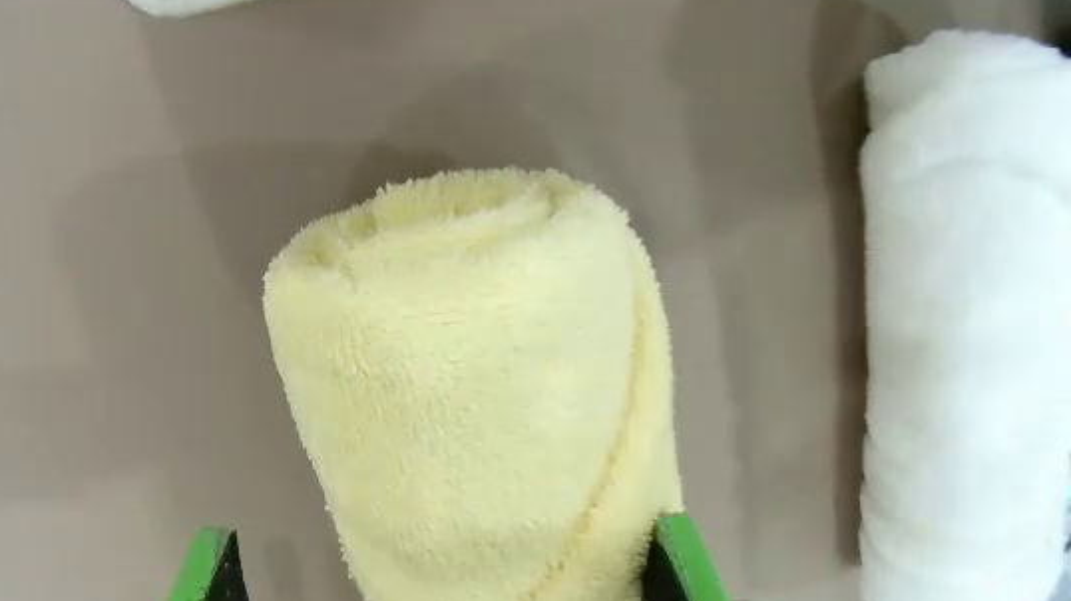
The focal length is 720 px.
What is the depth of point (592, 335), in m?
0.124
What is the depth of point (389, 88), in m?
0.172
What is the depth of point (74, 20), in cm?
15.0
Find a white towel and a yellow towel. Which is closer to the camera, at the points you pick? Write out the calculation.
White towel: pixel (970, 307), depth ≈ 16.1 cm
Yellow towel: pixel (484, 448), depth ≈ 12.4 cm
Comparison: 12.4 < 16.1
Answer: yellow towel
